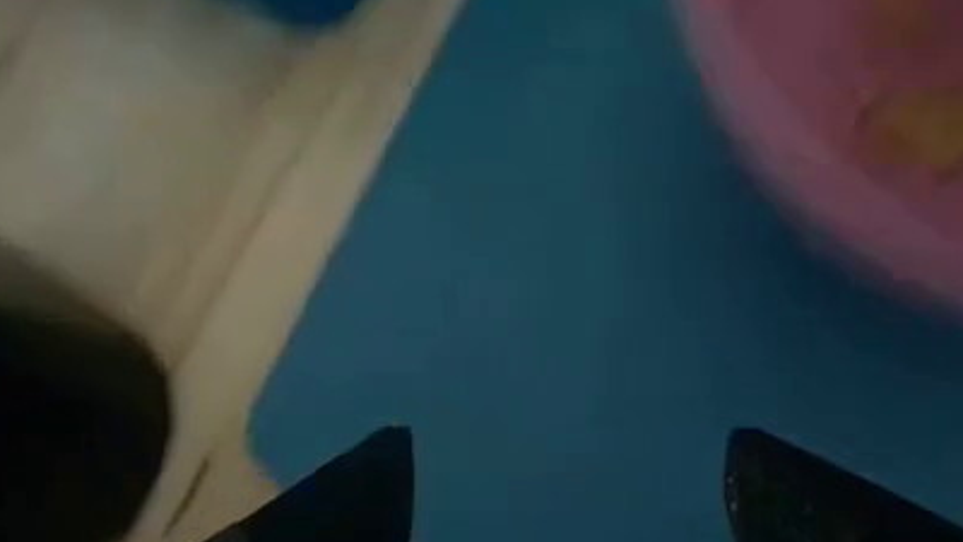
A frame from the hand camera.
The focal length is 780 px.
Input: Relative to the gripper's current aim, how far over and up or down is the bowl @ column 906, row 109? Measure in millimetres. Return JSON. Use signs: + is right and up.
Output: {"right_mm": 77, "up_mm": 44}
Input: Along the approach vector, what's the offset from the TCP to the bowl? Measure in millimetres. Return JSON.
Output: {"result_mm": 84}
